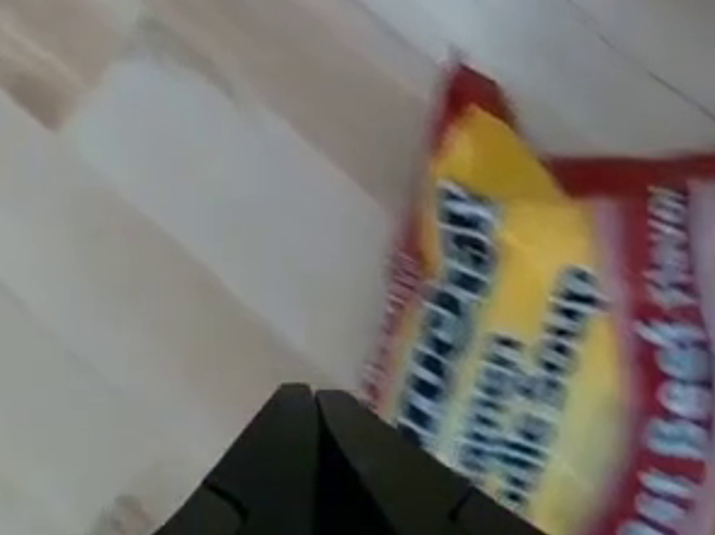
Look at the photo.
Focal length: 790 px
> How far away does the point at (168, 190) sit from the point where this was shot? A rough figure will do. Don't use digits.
twenty-one centimetres
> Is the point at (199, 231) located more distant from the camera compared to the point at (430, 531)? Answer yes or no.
yes
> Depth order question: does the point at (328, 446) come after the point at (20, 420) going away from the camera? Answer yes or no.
no
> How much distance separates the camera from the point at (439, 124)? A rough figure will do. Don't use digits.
eighteen centimetres
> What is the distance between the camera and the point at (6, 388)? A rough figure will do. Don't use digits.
twenty-two centimetres
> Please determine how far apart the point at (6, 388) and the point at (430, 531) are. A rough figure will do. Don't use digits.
nineteen centimetres
